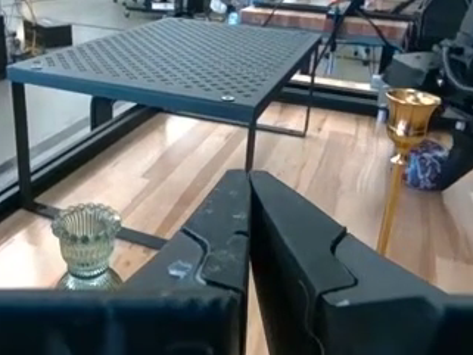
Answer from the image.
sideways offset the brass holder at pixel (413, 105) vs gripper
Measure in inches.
4.5 inches right
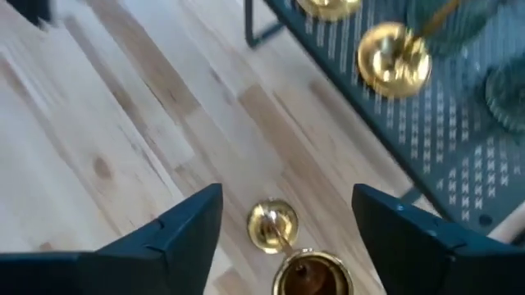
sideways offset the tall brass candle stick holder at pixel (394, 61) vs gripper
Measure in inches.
3.8 inches right
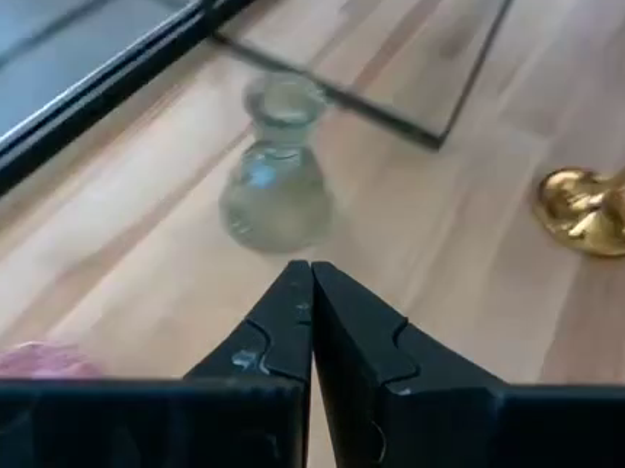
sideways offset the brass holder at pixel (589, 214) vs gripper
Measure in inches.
7.5 inches right
